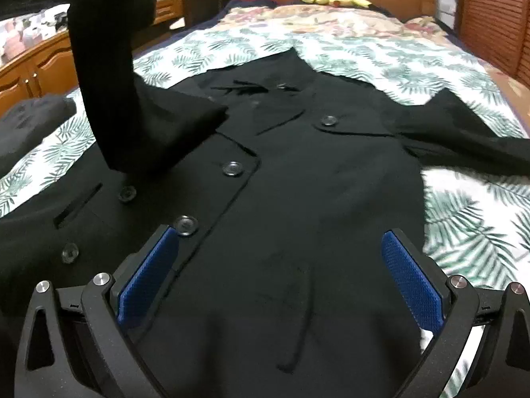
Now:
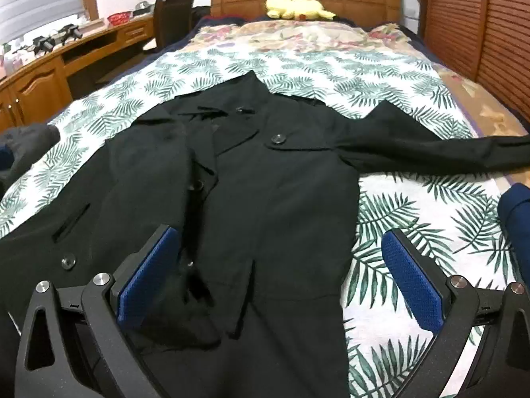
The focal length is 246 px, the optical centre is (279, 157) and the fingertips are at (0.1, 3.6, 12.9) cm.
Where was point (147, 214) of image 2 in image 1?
[169, 199]
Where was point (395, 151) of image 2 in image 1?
[458, 144]
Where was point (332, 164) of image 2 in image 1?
[395, 153]
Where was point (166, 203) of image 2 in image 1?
[194, 187]
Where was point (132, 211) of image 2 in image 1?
[153, 196]
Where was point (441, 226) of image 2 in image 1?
[504, 230]
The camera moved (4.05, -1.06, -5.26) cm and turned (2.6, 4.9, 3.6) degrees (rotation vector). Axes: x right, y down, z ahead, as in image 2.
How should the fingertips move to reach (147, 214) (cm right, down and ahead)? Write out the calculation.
Match in image 1: (169, 199)
Lens distortion: too large to triangulate
Depth by eye ≈ 24.3 cm
Right of the camera ≈ -14.9 cm
Down from the camera ≈ 6.4 cm
Offset = (right, down, depth) − fingertips = (-14.9, 6.4, 24.3) − (0.1, 3.6, 12.9) = (-15.0, 2.8, 11.4) cm
Would the fingertips close on that exact spot? no
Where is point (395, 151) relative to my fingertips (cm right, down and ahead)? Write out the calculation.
Match in image 1: (458, 144)
Lens distortion: too large to triangulate
Depth by eye ≈ 32.3 cm
Right of the camera ≈ 16.5 cm
Down from the camera ≈ -0.8 cm
Offset = (right, down, depth) − fingertips = (16.5, -0.8, 32.3) − (0.1, 3.6, 12.9) = (16.4, -4.4, 19.4) cm
Would the fingertips close on that exact spot? no
